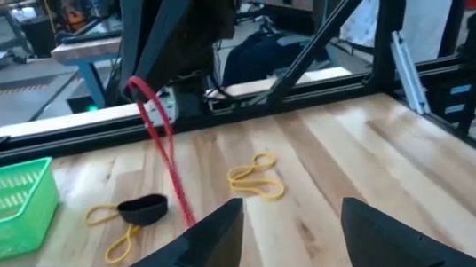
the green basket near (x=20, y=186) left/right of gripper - Left
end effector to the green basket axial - 22.7 cm
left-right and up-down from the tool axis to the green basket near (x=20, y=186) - 32.3 cm to the left, 9.5 cm down
